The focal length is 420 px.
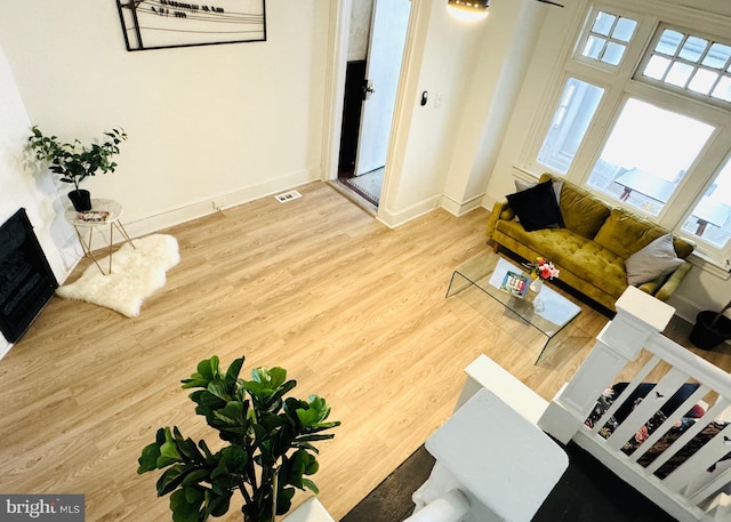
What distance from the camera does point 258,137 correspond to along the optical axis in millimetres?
4176

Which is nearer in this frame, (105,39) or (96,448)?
(96,448)

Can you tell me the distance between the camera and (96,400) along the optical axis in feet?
8.53

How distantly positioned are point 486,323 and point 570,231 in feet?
4.55

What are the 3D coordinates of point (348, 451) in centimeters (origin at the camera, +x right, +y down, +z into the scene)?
(-10, 114, 251)

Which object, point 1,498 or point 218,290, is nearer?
point 1,498

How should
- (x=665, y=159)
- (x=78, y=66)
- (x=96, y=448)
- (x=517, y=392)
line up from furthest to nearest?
1. (x=665, y=159)
2. (x=78, y=66)
3. (x=96, y=448)
4. (x=517, y=392)

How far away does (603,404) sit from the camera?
2193 mm

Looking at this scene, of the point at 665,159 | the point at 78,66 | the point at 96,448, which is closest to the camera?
the point at 96,448

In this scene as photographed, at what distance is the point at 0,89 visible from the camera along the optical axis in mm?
2578

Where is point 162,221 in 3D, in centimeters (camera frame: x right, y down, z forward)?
(-189, -37, 392)

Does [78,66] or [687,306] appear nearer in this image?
[78,66]

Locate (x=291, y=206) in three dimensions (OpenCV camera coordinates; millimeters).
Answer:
(-791, -589, 4512)

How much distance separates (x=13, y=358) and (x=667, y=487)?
3.70 m

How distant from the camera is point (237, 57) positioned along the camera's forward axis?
360cm

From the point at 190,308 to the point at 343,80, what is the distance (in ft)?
8.94

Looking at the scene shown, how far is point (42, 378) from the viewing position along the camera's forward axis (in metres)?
2.67

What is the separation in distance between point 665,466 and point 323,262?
9.12 feet

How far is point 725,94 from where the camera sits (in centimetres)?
322

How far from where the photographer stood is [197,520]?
905mm

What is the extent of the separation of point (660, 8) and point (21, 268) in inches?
200

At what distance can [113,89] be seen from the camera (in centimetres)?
312

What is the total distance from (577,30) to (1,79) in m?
4.36
